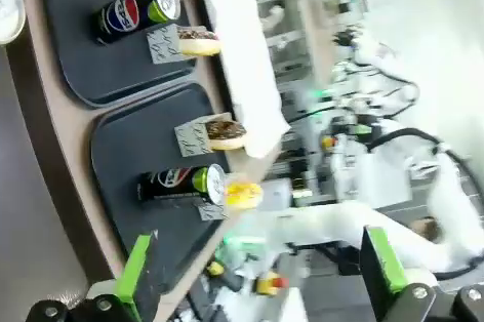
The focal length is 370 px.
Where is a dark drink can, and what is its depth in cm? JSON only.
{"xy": [198, 186], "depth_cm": 43.1}
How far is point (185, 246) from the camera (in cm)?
55.4
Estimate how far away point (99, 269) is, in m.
0.360
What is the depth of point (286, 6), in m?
2.622
